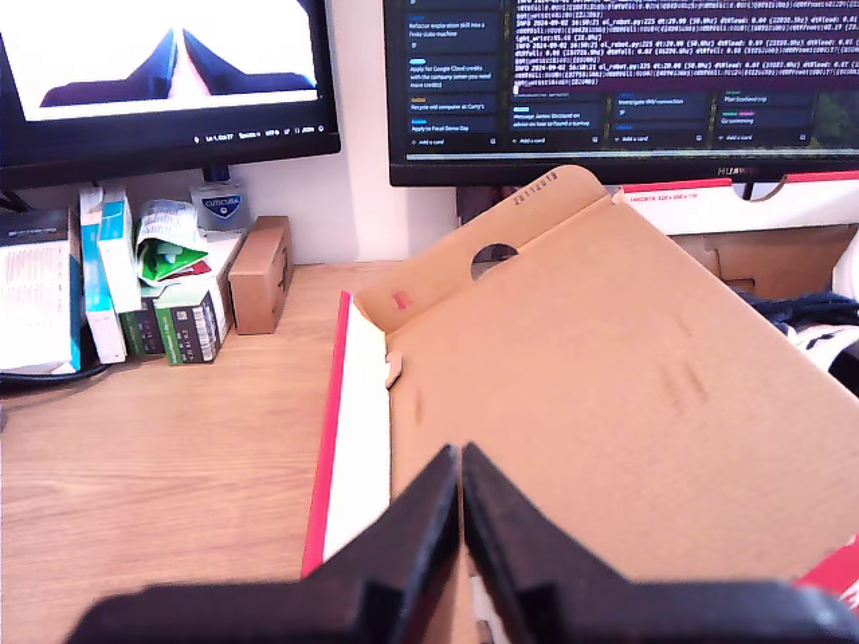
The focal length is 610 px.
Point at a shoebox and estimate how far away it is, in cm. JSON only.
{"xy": [658, 419], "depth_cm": 25.4}
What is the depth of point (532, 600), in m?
0.07
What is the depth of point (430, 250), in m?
0.48
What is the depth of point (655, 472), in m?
0.23
